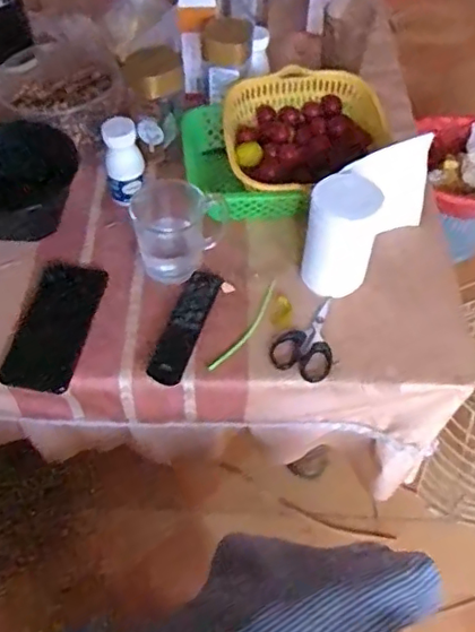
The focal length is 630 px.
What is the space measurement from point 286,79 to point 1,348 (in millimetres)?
489

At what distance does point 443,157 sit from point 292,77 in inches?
21.08

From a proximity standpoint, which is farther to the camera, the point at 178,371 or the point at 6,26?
the point at 6,26

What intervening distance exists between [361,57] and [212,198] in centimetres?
41.7

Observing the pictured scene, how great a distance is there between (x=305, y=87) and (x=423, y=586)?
599mm

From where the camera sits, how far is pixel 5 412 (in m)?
0.710

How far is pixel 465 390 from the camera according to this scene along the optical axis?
26.45 inches

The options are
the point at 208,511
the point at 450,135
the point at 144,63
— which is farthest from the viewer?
the point at 450,135

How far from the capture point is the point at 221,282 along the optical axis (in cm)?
73.2

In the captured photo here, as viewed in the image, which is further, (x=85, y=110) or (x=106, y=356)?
(x=85, y=110)

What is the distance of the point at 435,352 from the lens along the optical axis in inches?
27.54

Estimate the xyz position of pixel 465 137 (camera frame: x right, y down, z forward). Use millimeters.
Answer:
(441, -347, 1235)

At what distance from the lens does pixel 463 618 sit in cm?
91.0

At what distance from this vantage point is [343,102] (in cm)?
83.0

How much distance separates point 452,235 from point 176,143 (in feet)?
2.133

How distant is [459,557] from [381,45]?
31.48 inches

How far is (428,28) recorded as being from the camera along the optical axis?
1.943 m

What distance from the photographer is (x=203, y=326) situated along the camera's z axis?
0.688m

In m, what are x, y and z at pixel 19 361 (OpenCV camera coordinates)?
(-0.230, 0.048, 0.664)

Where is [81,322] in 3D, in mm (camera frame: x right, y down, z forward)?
(-173, 7, 697)

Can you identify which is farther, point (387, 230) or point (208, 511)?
point (208, 511)

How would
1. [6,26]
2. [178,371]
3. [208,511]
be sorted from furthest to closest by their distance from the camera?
[208,511] > [6,26] > [178,371]

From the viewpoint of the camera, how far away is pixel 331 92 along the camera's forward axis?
82.9 cm
